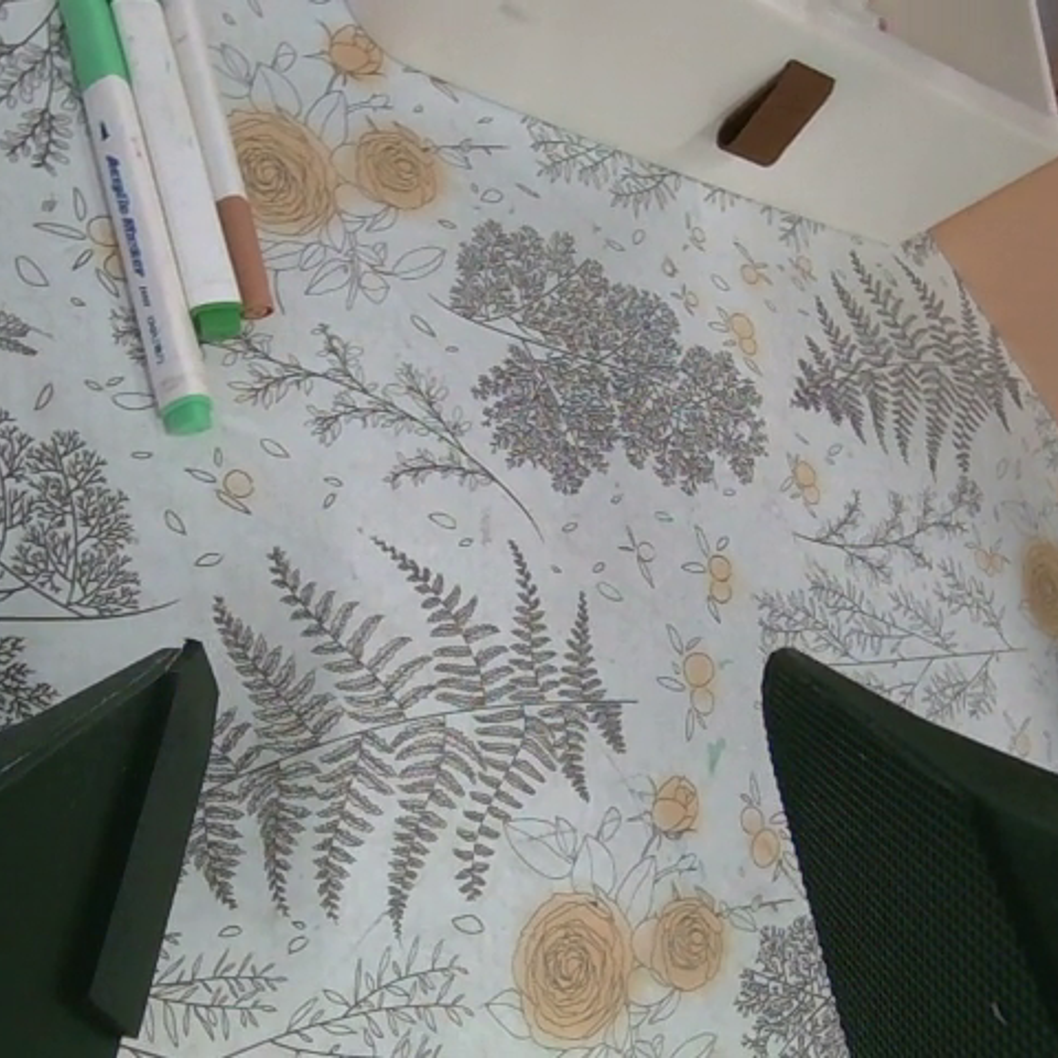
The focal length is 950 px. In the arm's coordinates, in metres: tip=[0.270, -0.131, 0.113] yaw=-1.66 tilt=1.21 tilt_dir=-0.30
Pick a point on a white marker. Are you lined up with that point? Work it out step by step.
White marker: at (157, 296)
Spot straight below the gripper: (277, 713)
Offset right in the image ≈ -0.042 m
Offset up in the image ≈ 0.098 m
Image right, in the arm's axes = (cos(yaw), sin(yaw)) = (cos(-1.66), sin(-1.66)) = (-0.089, -0.996)
Image up, in the arm's axes = (-sin(yaw), cos(yaw)) = (0.996, -0.089)
Move = offset right × image right + offset up × image up = -0.042 × (-0.089, -0.996) + 0.098 × (0.996, -0.089) = (0.101, 0.033) m
Target = tip + move = (0.270, -0.131) + (0.101, 0.033) = (0.371, -0.098) m
Length of the move = √(0.101² + 0.033²) = 0.106 m
Lined up (within 0.02 m)? 0.106 ≥ 0.02, so no
